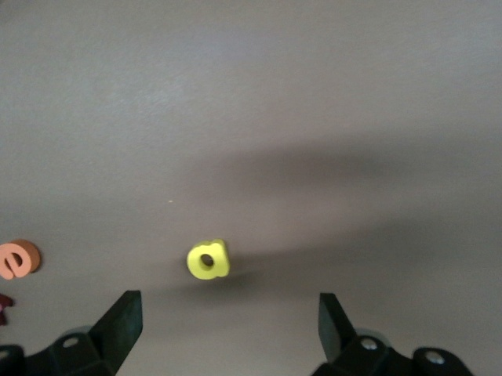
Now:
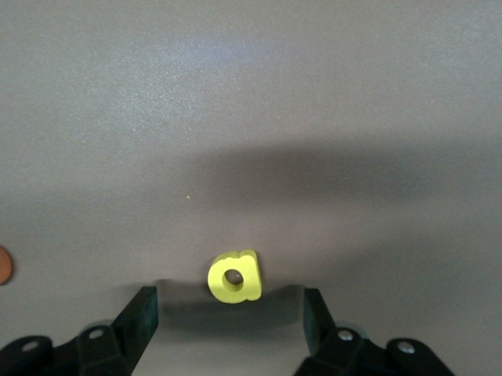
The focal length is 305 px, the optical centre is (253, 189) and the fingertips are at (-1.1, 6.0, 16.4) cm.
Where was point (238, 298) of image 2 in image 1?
[211, 276]
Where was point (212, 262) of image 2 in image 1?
[191, 248]
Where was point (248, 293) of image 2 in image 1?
[218, 271]
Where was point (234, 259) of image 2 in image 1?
[206, 246]
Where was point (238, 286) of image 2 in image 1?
[210, 266]
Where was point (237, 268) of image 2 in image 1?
[209, 253]
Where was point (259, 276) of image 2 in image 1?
[227, 258]
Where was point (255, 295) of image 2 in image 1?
[223, 273]
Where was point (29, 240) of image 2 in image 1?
[52, 237]
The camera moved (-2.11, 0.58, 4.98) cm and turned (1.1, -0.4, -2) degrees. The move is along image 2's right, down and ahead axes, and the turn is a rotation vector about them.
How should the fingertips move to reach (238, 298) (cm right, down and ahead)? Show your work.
Same point in image 1: (211, 276)
Lens distortion: small
Without the rotation = (211, 276) rotated by (-1.1, 0.4, 2) degrees = (210, 281)
Shift in x = 210 − 238 = -28 px
Pixels from centre = 210 − 253 = -43 px
Depth = (focal length × move right − pixels from centre × move ahead) ÷ shift = (305 × (-2.11) − (-43) × 4.98) ÷ (-28) = (-643.55 − (-214.14)) ÷ (-28) = -429.41 ÷ (-28) = 15.3 cm
Right of the camera = (x − centre x) × depth ÷ focal length = (238 − 253) × 15.3 ÷ 305 = -0.8 cm
Down from the camera = (y − centre y) × depth ÷ focal length = (298 − 189) × 15.3 ÷ 305 = 5.5 cm
Offset = (right, down, depth) − fingertips = (-0.8, 5.5, 15.3) − (-1.1, 6.0, 16.4) = (0.3, -0.5, -1.1) cm
Between the fingers? yes
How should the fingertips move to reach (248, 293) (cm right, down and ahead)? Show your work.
Same point in image 1: (218, 271)
Lens distortion: small
Without the rotation = (218, 271) rotated by (-1.1, 0.4, 2) degrees = (217, 276)
Shift in x = 217 − 248 = -31 px
Pixels from centre = 217 − 253 = -36 px
Depth = (focal length × move right − pixels from centre × move ahead) ÷ shift = (305 × (-2.11) − (-36) × 4.98) ÷ (-31) = (-643.55 − (-179.28)) ÷ (-31) = -464.27 ÷ (-31) = 15.0 cm
Right of the camera = (x − centre x) × depth ÷ focal length = (248 − 253) × 15.0 ÷ 305 = -0.2 cm
Down from the camera = (y − centre y) × depth ÷ focal length = (293 − 189) × 15.0 ÷ 305 = 5.1 cm
Offset = (right, down, depth) − fingertips = (-0.2, 5.1, 15.0) − (-1.1, 6.0, 16.4) = (0.9, -0.9, -1.4) cm
Between the fingers? yes
